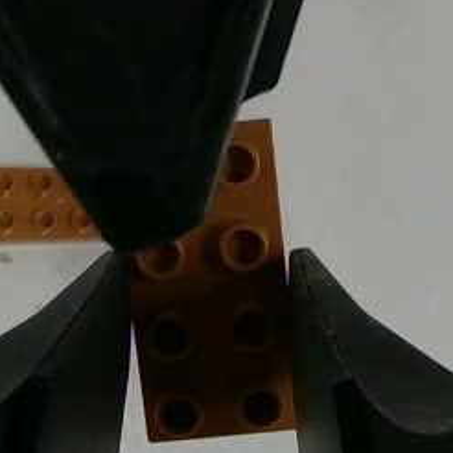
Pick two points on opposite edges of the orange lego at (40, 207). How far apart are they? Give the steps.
Real size ~ 3.1 cm
Edges: (40, 168), (40, 240)
Size in pixels = 240 - 168 = 72 px
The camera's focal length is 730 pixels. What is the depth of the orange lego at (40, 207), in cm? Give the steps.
Depth = focal length * real size / size in pixels = 730 * 3.1 / 72 = 31.4 cm
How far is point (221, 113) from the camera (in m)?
0.083
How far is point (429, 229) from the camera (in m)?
0.401
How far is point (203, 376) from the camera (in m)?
0.142
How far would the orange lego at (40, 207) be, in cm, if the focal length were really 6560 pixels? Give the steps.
Depth = focal length * real size / size in pixels = 6560 * 3.1 / 72 = 282.4 cm
